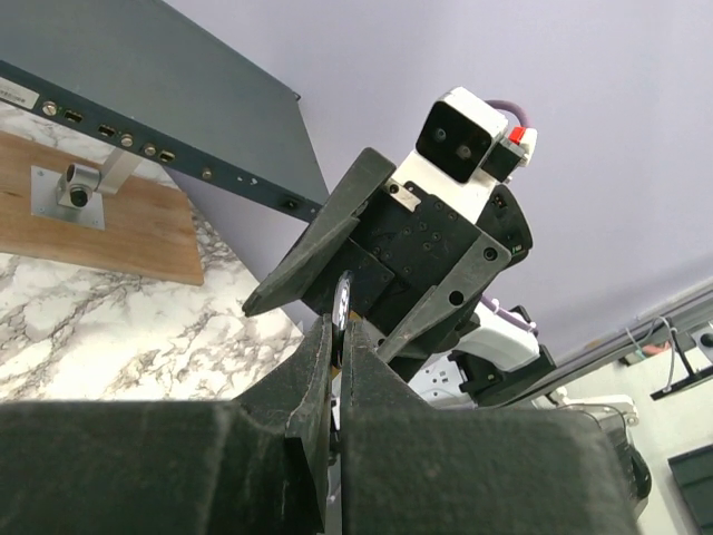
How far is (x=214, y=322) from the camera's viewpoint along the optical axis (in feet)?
2.543

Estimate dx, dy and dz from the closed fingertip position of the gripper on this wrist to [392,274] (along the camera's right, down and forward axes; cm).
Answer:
(2.6, -1.8, 10.9)

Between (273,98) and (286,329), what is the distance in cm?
45.0

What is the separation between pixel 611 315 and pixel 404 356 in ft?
2.276

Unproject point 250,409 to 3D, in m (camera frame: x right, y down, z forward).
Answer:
(-0.018, 0.023, 0.073)

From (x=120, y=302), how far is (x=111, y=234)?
12.2 centimetres

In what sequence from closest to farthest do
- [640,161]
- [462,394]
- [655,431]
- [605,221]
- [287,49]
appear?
[462,394], [640,161], [605,221], [287,49], [655,431]

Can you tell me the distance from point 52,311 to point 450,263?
22.50 inches

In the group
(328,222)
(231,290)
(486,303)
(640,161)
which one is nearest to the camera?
(328,222)

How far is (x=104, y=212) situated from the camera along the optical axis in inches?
28.21

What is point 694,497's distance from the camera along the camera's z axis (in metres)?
2.192

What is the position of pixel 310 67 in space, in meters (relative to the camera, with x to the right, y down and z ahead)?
(-0.088, -0.368, 0.778)

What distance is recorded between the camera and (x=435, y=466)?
0.102ft

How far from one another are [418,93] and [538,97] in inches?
7.64

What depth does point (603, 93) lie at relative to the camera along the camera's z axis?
2.170ft

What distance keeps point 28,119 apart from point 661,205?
1.047 metres

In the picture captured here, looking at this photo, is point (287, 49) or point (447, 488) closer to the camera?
point (447, 488)

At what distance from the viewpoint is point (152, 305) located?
2.297ft

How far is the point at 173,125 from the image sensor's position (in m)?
0.474

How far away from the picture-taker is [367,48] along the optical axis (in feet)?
2.432

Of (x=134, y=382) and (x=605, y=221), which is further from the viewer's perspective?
(x=605, y=221)

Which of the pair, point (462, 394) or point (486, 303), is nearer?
point (486, 303)

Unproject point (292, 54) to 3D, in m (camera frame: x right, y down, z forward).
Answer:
(-0.120, -0.392, 0.778)

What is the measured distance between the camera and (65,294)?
603mm

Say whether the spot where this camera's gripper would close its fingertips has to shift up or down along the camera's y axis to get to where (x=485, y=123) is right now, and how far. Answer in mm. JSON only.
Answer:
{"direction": "up", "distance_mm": 102}

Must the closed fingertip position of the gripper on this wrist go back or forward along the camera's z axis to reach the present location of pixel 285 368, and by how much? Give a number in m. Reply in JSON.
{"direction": "back", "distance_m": 0.051}

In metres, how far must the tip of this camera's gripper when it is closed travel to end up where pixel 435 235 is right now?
0.123
